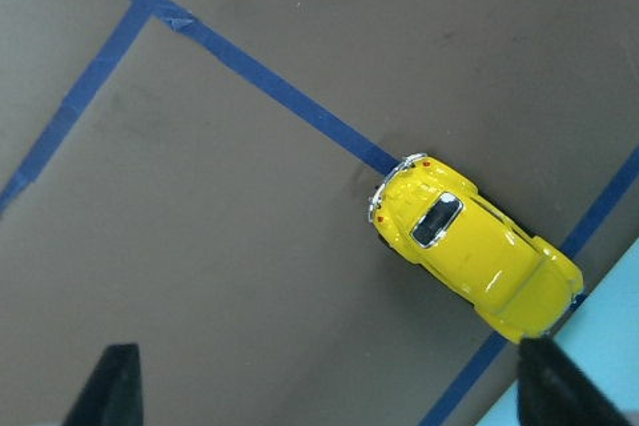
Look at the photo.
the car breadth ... 38 mm
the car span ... 91 mm
